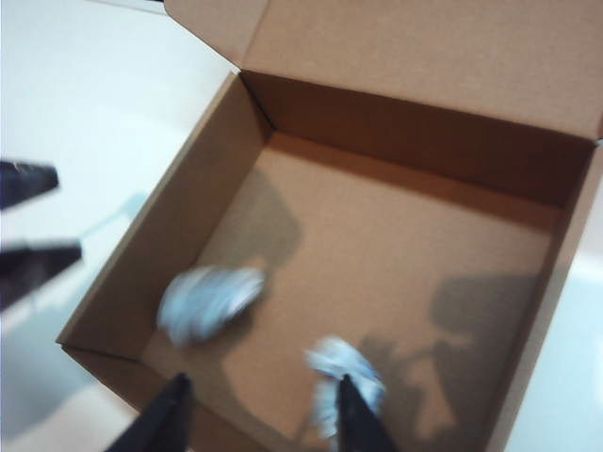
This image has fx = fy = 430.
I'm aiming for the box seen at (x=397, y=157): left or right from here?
Right
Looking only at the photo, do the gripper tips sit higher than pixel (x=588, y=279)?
No
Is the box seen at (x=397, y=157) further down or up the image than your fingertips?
Up
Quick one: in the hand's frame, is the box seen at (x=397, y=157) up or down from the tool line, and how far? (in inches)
Down by 0.9 inches
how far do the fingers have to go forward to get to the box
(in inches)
7.5 inches
